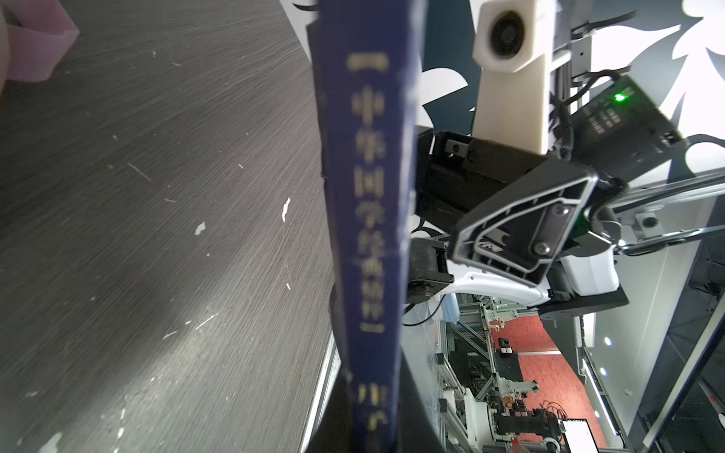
Q1. Which is nearer to the camera, would you say: the point at (138, 134) or the point at (238, 335)?
A1. the point at (138, 134)

Q2. Which is the more distant of the point at (483, 88) and the point at (95, 21)?
A2. the point at (95, 21)

Q3. Any idea how far the point at (138, 134) is from the point at (238, 335)? I need it in cm. Roughly is fine. Don't use digits.
A3. seventeen centimetres

Q4. Estimate the camera's range to the point at (145, 411). I need it in cm. Roughly is fine. Don't use digits.
A4. sixteen centimetres

Q5. The point at (145, 87) is how far from the point at (483, 88)? I need it in cm. Roughly is fine. Don't use digits.
A5. twenty-six centimetres

Q6. What's the distance to the point at (175, 197) from the camera position? I need it in cm. Roughly is fine. Don't use digits.
A6. twenty-one centimetres

